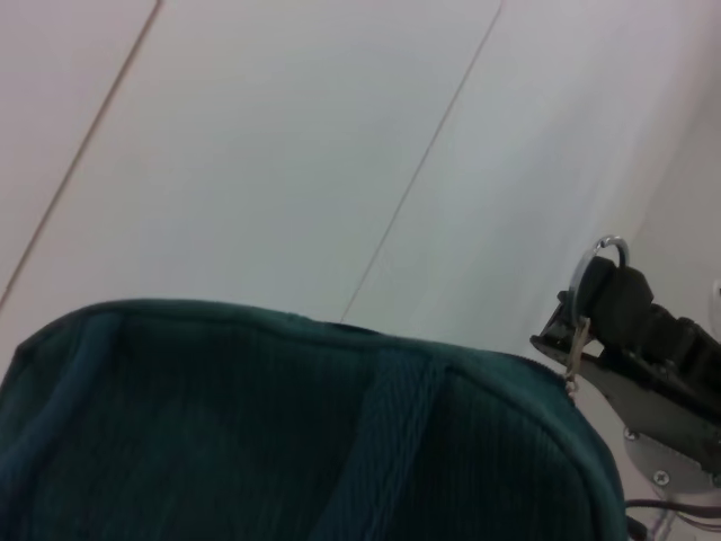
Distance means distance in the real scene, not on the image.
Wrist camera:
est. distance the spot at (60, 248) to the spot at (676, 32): 112.2 centimeters
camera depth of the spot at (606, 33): 95.8 centimeters
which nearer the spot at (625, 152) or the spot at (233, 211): The spot at (233, 211)
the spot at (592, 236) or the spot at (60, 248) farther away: The spot at (592, 236)
